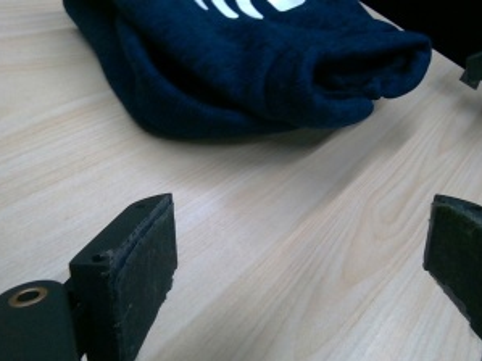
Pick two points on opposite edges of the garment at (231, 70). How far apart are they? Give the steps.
True span ≈ 20.0 cm
Endpoints: (103, 70), (426, 70)
Span in the image = 426 − 103 = 323 px
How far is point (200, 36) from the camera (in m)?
0.169
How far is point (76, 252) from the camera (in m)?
0.129
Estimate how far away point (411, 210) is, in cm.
20.8
